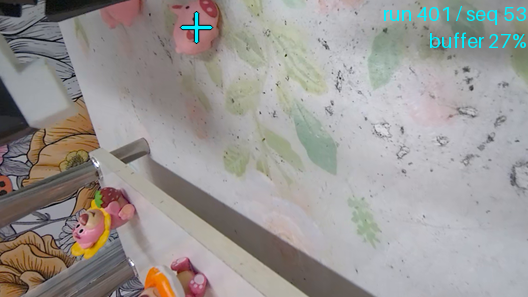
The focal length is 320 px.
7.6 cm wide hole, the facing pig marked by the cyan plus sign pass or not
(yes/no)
yes

